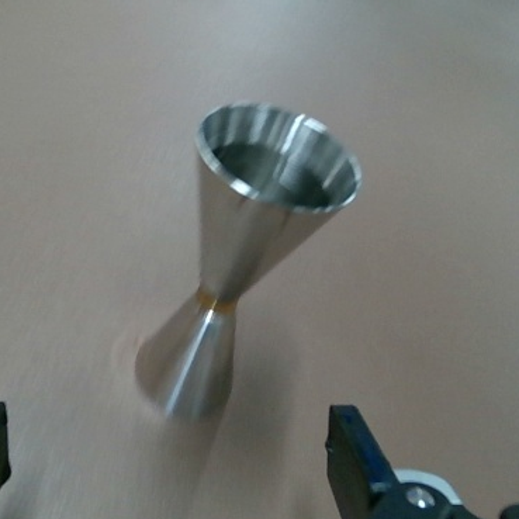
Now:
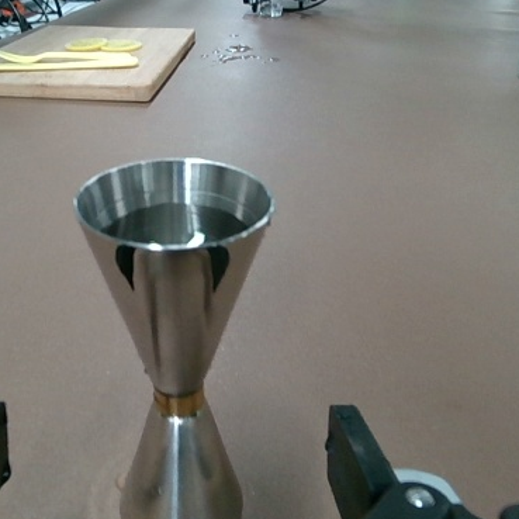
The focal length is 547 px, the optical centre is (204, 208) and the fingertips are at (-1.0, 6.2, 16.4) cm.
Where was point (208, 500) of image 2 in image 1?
[210, 379]
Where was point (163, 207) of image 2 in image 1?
[264, 151]
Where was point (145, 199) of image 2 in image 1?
[251, 137]
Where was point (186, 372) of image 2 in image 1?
[231, 287]
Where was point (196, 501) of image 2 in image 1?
[201, 377]
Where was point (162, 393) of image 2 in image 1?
[205, 292]
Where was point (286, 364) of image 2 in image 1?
[288, 283]
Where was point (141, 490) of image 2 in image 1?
[159, 355]
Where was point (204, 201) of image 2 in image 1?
[300, 160]
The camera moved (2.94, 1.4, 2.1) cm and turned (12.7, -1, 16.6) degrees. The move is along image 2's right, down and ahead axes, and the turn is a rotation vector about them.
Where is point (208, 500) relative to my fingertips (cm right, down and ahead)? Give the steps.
Match in image 1: (210, 379)
Lens distortion: small
Corrected for the turn = (210, 379) rotated by (-12.7, 1, -16.6) degrees = (293, 511)
Disparity in x = 293 - 208 = 85 px
Pixels from centre = 293 - 204 = 89 px
Depth = (focal length * move right - pixels from centre * move ahead) / disparity = (547 * 2.94 - 89 * 2.1) / 85 = (1608.18 - 186.9) / 85 = 1421.28 / 85 = 16.7 cm
Right of the camera = (x - centre x) * depth / focal length = (208 - 204) * 16.7 / 547 = 0.1 cm
Down from the camera = (y - centre y) * depth / focal length = (500 - 208) * 16.7 / 547 = 8.9 cm
From the fingertips = (right, down, depth) - fingertips = (0.1, 8.9, 16.7) - (-1.0, 6.2, 16.4) = (1.1, 2.7, 0.3) cm
Would the fingertips close on that exact spot? no
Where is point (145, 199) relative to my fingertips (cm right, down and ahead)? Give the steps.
Match in image 1: (251, 137)
Lens distortion: small
Corrected for the turn = (251, 137) rotated by (-12.7, 1, -16.6) degrees = (255, 245)
Disparity in x = 255 - 145 = 110 px
Pixels from centre = 255 - 204 = 51 px
Depth = (focal length * move right - pixels from centre * move ahead) / disparity = (547 * 2.94 - 51 * 2.1) / 110 = (1608.18 - 107.1) / 110 = 1501.08 / 110 = 13.6 cm
Right of the camera = (x - centre x) * depth / focal length = (145 - 204) * 13.6 / 547 = -1.5 cm
Down from the camera = (y - centre y) * depth / focal length = (199 - 208) * 13.6 / 547 = -0.2 cm
From the fingertips = (right, down, depth) - fingertips = (-1.5, -0.2, 13.6) - (-1.0, 6.2, 16.4) = (-0.5, -6.4, -2.8) cm
Would the fingertips close on that exact spot? no
